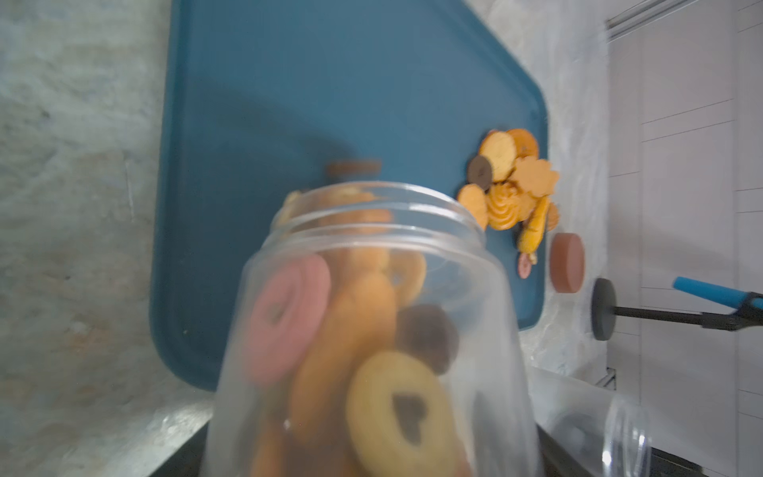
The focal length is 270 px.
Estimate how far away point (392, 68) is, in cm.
17.7
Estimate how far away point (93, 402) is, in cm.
9.5
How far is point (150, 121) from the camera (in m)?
0.104
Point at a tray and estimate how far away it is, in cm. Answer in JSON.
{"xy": [303, 83], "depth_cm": 13.9}
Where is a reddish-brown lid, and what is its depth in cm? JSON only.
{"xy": [568, 252], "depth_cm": 36.1}
